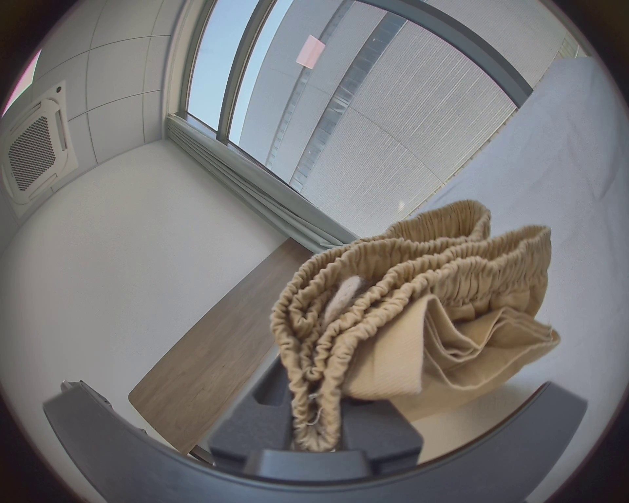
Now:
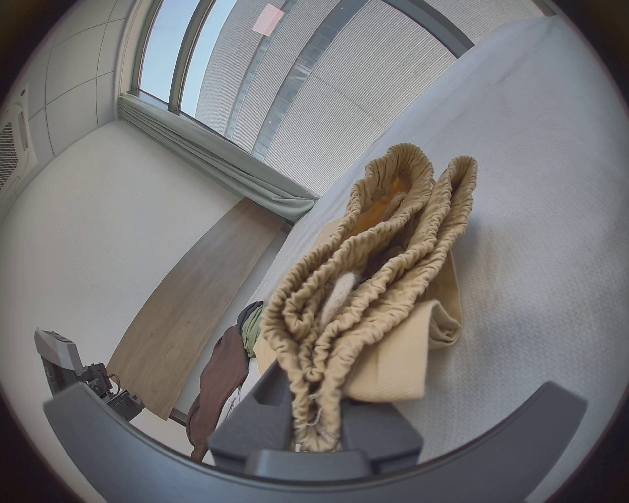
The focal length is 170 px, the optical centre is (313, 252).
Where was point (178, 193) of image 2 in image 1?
[223, 226]
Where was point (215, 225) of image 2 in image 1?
[259, 265]
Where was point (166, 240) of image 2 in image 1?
[207, 275]
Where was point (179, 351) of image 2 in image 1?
[211, 394]
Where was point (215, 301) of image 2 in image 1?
[254, 348]
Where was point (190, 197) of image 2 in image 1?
[234, 232]
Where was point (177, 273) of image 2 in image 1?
[216, 314]
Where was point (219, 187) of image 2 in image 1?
[264, 223]
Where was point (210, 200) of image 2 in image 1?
[255, 237]
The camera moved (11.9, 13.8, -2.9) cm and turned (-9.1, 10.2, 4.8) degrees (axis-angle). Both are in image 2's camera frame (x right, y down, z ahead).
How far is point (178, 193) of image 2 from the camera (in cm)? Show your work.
Same point in image 1: (223, 226)
Lens distortion: too large to triangulate
Depth ≈ 102.1 cm
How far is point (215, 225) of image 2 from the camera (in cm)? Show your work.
Same point in image 1: (259, 265)
Lens distortion: too large to triangulate
Depth ≈ 104.3 cm
